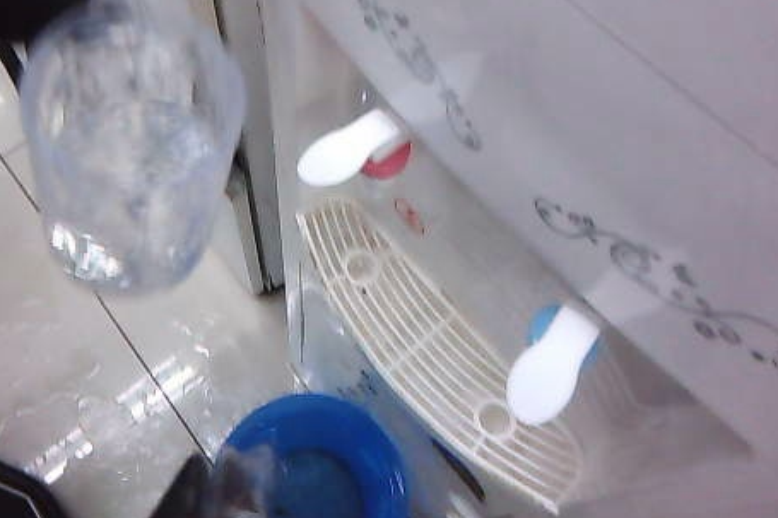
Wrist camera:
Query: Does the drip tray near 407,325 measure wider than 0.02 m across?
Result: yep
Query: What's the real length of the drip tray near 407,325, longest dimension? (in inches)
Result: It measures roughly 9.0 in.
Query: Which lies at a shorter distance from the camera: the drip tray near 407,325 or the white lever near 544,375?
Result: The white lever is in front.
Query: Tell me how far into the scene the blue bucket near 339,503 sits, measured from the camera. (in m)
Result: I'd estimate 0.898 m.
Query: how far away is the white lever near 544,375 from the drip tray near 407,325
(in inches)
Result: They're about 9.2 in apart.
